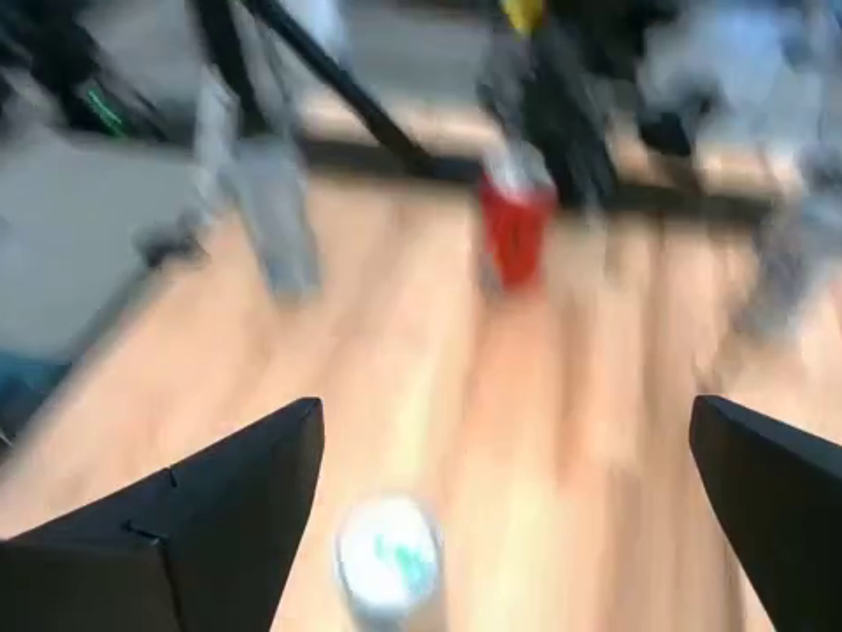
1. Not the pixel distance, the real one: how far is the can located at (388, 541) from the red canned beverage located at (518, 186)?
31.0 centimetres
